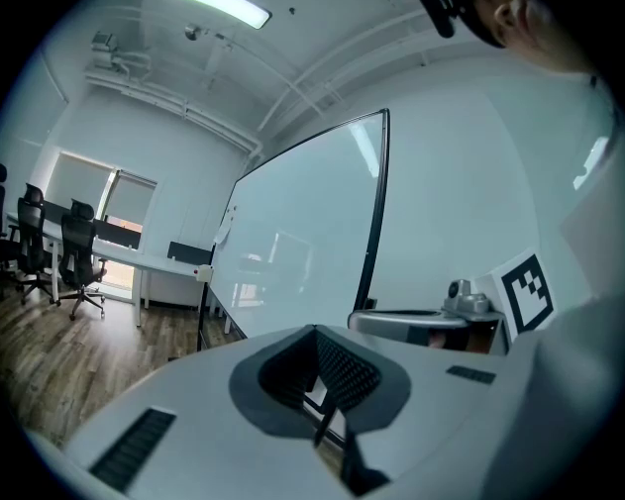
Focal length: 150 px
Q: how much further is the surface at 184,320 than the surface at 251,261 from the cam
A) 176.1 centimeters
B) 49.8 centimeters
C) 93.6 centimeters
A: C) 93.6 centimeters
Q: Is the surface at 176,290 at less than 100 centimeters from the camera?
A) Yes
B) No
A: B) No
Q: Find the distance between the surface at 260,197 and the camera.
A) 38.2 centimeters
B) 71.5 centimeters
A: B) 71.5 centimeters
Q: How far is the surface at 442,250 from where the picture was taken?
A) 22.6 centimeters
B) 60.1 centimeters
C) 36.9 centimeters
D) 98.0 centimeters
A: B) 60.1 centimeters
